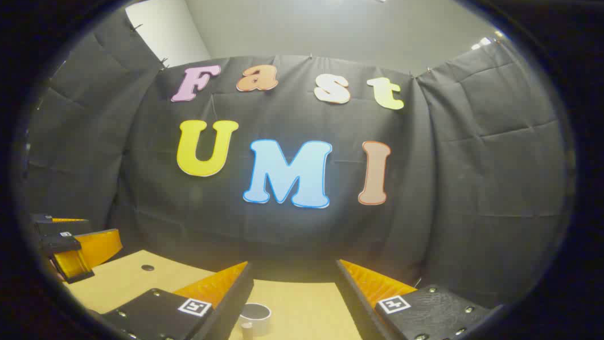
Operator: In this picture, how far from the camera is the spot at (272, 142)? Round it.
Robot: Around 81 centimeters.
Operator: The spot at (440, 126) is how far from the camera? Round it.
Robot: Around 76 centimeters.
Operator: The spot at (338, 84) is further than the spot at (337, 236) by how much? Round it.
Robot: Around 24 centimeters.
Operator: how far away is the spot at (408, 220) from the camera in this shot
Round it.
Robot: Around 72 centimeters.
